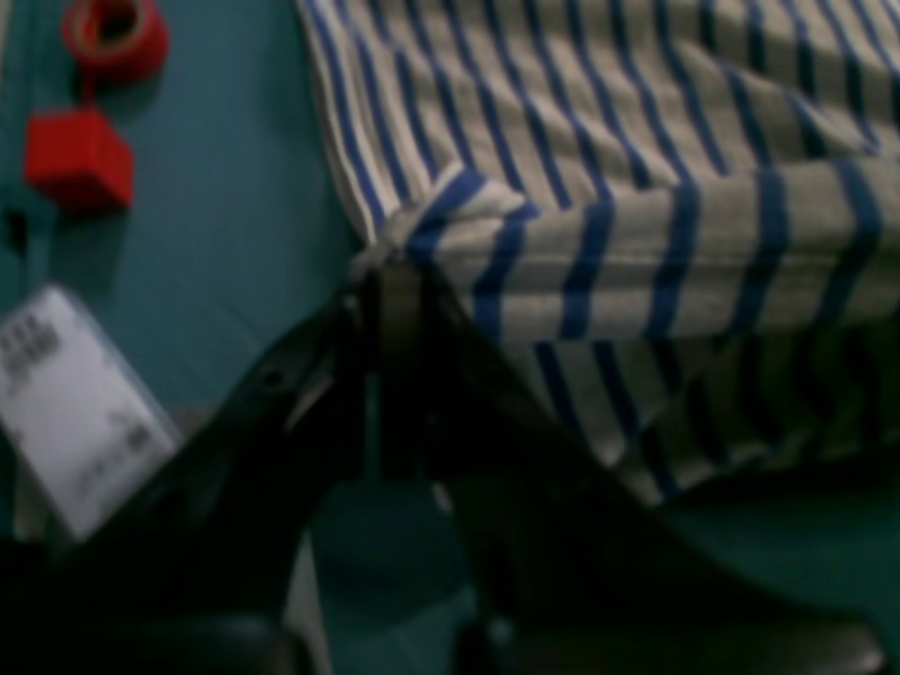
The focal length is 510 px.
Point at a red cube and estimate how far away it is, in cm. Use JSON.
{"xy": [78, 153], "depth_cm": 21.5}
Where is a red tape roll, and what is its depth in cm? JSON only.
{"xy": [115, 31], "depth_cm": 26.6}
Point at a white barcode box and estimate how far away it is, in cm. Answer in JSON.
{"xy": [90, 429], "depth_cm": 19.2}
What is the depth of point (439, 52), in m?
0.246
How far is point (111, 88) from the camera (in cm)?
26.1
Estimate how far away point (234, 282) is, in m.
0.227
